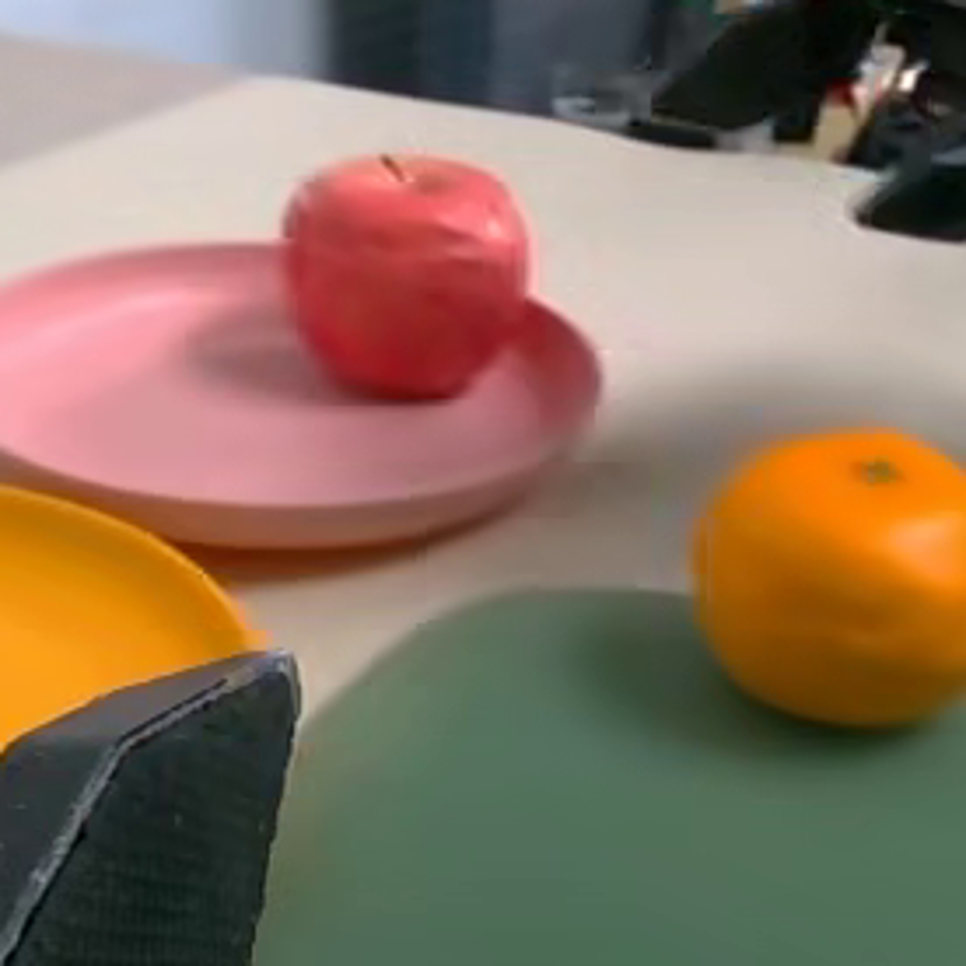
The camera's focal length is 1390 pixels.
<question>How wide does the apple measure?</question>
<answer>I'd estimate 7.5 centimetres.</answer>
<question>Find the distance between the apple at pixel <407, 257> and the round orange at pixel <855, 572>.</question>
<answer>19.2 centimetres</answer>
